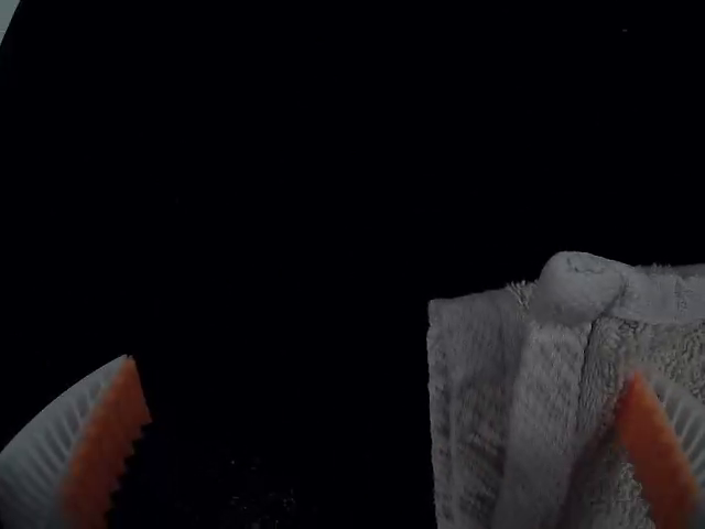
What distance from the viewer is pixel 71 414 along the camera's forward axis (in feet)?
0.32

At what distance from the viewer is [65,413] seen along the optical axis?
0.317 ft

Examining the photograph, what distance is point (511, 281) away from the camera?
17.0cm

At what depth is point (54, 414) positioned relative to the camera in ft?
0.31

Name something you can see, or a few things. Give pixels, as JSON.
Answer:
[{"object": "towel", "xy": [551, 409]}]
